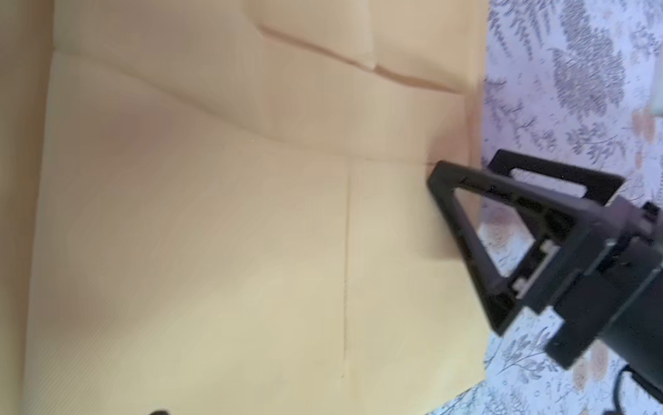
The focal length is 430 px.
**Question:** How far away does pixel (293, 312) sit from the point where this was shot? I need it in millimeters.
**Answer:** The camera is 180 mm from pixel (293, 312).

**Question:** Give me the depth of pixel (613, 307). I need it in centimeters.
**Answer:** About 16.2 cm from the camera.

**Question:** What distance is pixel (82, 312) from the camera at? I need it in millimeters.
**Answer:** I'd say 141 mm.

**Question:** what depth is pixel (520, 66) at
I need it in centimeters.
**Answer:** That's 27.7 cm.

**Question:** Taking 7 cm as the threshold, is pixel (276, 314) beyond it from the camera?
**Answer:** yes

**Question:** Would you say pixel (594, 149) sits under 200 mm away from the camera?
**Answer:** no

